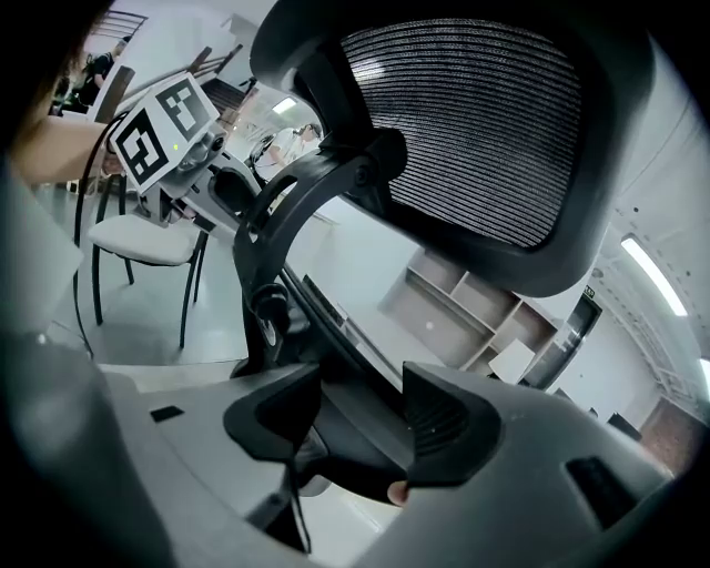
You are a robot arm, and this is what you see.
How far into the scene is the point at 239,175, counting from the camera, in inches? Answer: It's about 6.4 in away.
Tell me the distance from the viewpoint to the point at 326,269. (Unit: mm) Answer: The point at 326,269 sits about 1444 mm away.
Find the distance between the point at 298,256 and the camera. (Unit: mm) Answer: Its depth is about 1349 mm.
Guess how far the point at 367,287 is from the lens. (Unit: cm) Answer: It's about 116.4 cm away.
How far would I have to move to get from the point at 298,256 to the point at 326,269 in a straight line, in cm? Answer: They're about 25.9 cm apart.
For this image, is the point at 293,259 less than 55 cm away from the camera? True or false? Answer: false
